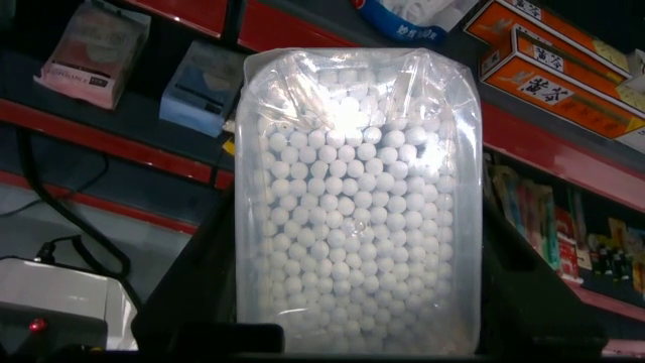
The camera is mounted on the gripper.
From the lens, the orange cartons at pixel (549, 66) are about 31 centimeters away.
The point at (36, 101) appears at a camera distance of 59 centimeters.
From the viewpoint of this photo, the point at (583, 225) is 93 centimeters away.
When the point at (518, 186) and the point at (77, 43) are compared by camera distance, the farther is the point at (518, 186).
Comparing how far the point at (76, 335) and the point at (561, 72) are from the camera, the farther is the point at (76, 335).
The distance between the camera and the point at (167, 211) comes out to 100 centimeters.
